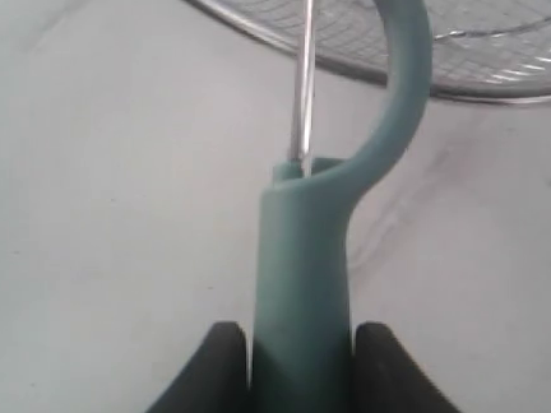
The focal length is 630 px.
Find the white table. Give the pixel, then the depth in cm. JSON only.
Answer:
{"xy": [41, 190], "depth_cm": 28.6}

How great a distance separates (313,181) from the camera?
0.12 m

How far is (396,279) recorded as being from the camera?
237mm

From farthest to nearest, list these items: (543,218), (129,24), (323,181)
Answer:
1. (129,24)
2. (543,218)
3. (323,181)

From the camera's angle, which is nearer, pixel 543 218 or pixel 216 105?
pixel 543 218

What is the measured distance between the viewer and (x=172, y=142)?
0.893 feet

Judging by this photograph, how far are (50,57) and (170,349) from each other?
147mm

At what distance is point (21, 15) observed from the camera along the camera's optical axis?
1.007ft

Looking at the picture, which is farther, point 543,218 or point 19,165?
point 19,165

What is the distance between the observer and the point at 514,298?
0.23m

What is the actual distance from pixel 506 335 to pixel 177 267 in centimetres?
13.0

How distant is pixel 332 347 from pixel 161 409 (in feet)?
0.11

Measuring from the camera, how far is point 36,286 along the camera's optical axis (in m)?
0.28

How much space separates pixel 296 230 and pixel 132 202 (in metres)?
0.17

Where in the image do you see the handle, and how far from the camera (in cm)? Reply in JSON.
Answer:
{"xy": [301, 316], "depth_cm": 10.8}

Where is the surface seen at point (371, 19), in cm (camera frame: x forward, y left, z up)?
(25.9, -4.0, 7.7)

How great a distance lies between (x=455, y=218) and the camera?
23.5 centimetres

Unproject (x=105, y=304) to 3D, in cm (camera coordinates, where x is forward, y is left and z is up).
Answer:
(26.6, 7.1, -4.1)

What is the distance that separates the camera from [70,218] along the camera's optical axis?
27.9cm
